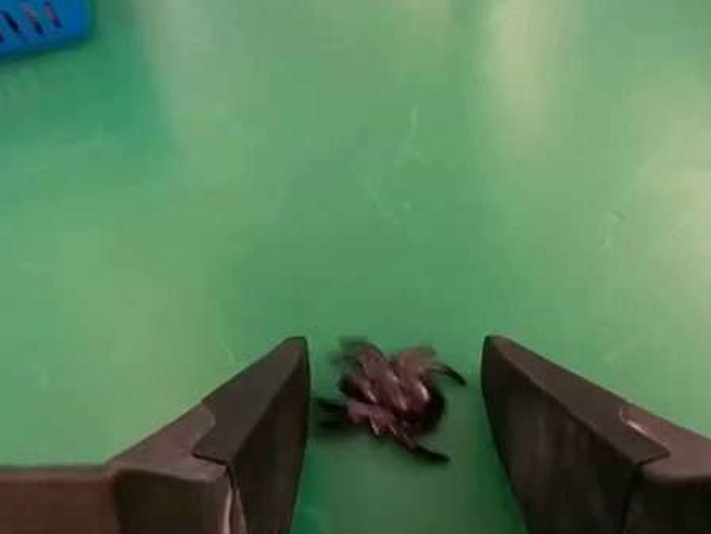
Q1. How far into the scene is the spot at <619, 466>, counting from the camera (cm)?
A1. About 6.0 cm.

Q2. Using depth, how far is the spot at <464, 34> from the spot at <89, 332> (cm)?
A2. 16.5 cm

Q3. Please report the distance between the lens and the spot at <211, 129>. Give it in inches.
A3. The depth is 6.7 in.

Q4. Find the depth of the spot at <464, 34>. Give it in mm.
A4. That's 195 mm.

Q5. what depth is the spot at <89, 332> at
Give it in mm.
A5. Maybe 126 mm.

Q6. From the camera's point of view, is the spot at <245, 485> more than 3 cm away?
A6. yes

